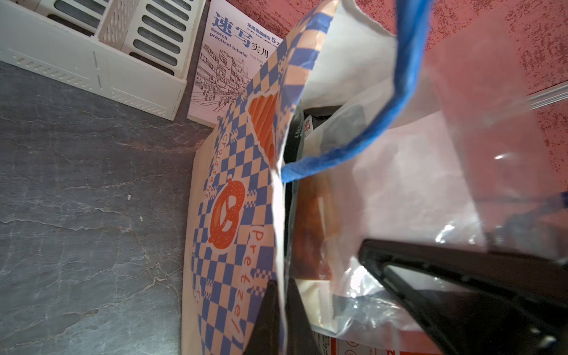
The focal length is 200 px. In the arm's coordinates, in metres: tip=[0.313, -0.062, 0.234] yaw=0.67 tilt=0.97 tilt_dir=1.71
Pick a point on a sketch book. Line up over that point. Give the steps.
Sketch book: at (221, 70)
Going straight down, the gripper lands at: (258, 282)
Error right in the image ≈ 0.016 m (as if seen from straight overhead; perspective puts the point's pixel left of the landing spot)
Error up in the image ≈ 0.301 m
Image right, in the arm's axes = (cos(yaw), sin(yaw)) = (cos(0.67), sin(0.67)) = (0.784, 0.621)
Image up, in the arm's axes = (-sin(yaw), cos(yaw)) = (-0.621, 0.784)
Move = error right × image right + error up × image up = 0.016 × (0.784, 0.621) + 0.301 × (-0.621, 0.784) = (-0.174, 0.246) m
Target = tip + move = (0.313, -0.062) + (-0.174, 0.246) = (0.139, 0.184) m
Distance to move = √((-0.174)² + 0.246²) = 0.301 m
Lined up before moving (within 0.02 m)? 0.301 ≥ 0.02, so no
